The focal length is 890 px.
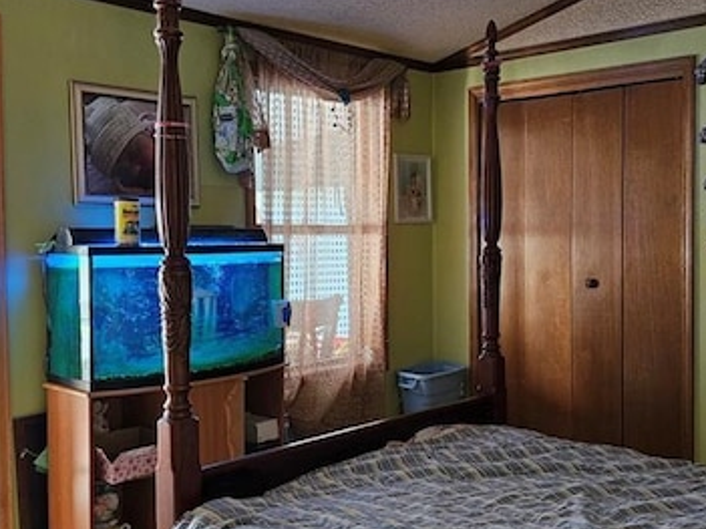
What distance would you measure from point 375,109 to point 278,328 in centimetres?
140

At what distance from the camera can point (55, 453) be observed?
319cm

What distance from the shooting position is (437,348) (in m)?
4.86

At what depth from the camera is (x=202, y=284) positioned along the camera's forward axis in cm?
328

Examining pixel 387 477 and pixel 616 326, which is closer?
pixel 387 477

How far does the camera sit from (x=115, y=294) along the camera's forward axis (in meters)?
3.04

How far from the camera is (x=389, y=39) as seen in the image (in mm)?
4252

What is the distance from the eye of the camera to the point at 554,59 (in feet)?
14.0

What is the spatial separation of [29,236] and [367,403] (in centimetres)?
189

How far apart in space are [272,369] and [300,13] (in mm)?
1488

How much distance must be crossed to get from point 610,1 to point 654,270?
1.19m

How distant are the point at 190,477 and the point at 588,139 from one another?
2.76 metres

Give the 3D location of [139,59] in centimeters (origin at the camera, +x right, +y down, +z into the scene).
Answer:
(-82, -79, 351)

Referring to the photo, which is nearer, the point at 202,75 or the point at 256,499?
the point at 256,499

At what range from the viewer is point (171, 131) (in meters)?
2.13

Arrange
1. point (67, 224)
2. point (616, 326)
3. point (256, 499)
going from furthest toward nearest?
point (616, 326) > point (67, 224) > point (256, 499)

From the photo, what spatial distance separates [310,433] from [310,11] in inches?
74.8

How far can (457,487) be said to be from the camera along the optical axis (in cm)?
224

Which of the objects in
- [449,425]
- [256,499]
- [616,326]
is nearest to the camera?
[256,499]

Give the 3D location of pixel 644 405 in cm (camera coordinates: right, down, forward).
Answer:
(134, 64, 402)

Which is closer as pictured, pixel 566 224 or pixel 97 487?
pixel 97 487

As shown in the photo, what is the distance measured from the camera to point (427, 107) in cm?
477

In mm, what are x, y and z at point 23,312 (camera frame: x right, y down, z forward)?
(-1171, 172, 3236)
